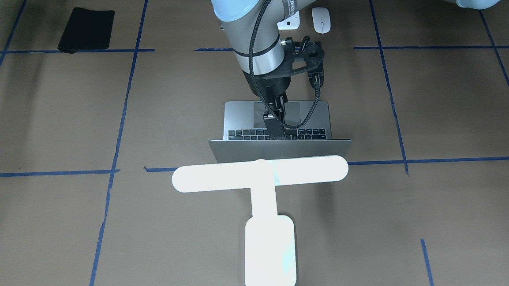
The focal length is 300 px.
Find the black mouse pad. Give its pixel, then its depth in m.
(85, 29), 0.996 m
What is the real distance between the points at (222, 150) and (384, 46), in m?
0.68
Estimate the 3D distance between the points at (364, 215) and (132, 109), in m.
0.71
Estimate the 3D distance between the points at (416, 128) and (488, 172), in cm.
22.7
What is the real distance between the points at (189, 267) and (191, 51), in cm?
63.6
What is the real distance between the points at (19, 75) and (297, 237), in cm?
94.8
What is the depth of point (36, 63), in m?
0.93
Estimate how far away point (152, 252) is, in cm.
73.7
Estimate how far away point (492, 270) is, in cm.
75.2
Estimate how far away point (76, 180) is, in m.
0.80
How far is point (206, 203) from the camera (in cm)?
78.6
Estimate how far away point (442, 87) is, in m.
0.97
